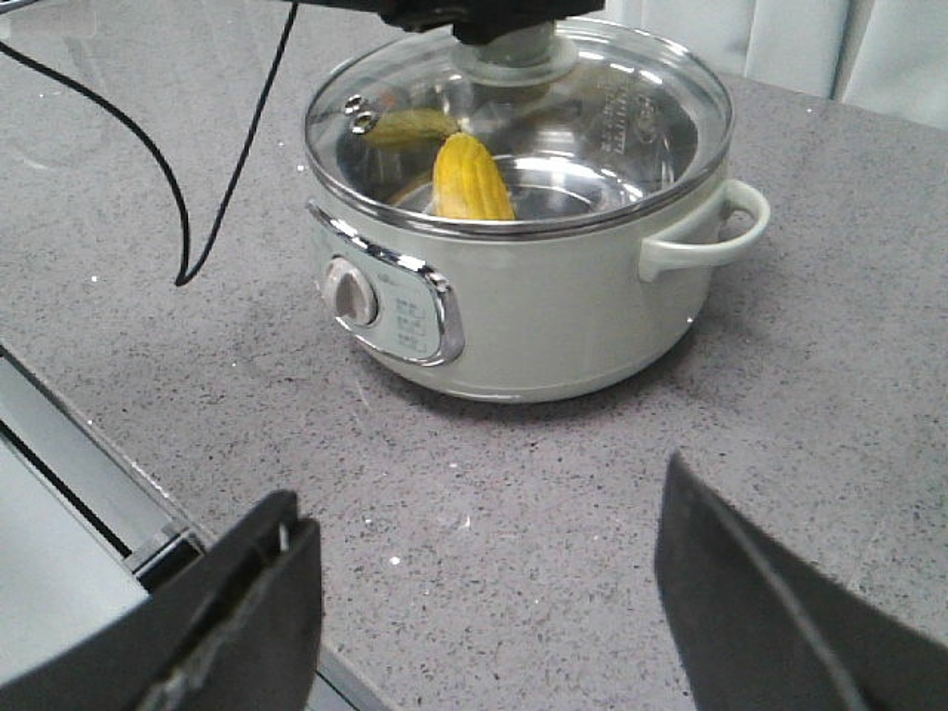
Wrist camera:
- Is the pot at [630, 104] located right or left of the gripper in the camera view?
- right
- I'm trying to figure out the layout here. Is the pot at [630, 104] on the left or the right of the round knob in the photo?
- right
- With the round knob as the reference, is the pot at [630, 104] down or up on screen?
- up
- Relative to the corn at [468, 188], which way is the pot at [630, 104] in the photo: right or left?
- right
